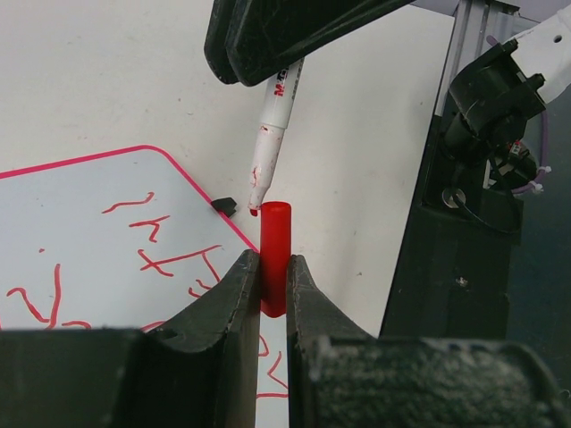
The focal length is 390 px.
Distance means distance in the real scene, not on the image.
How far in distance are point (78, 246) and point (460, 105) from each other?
1.319ft

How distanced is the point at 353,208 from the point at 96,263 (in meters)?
0.289

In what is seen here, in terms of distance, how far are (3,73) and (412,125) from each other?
0.574 m

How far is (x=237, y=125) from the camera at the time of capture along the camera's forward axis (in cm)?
51.6

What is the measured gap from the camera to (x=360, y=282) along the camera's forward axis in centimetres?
43.9

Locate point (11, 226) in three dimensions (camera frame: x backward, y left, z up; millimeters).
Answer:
(-310, 221, -10)

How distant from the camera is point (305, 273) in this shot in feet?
0.388

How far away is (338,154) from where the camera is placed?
505mm

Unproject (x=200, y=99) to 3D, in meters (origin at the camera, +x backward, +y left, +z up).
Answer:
(-0.531, 0.116, 0.156)

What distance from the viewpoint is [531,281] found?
0.445 meters

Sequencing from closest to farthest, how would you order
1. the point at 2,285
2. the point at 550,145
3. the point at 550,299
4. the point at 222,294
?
the point at 222,294 → the point at 2,285 → the point at 550,299 → the point at 550,145

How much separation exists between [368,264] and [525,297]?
7.24 inches

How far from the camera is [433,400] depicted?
3.0 centimetres

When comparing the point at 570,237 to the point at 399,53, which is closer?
the point at 570,237

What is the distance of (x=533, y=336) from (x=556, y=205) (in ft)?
0.577

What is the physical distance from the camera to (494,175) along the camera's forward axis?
1.649 feet

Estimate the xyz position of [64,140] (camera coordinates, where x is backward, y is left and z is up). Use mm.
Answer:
(-496, 284, 94)

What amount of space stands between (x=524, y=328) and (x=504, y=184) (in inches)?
7.14

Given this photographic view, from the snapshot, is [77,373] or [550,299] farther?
[550,299]

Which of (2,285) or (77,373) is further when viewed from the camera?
(2,285)

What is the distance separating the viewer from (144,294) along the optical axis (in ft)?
1.064

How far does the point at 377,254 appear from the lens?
45.3 cm

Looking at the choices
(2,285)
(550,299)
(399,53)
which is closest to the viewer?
(2,285)
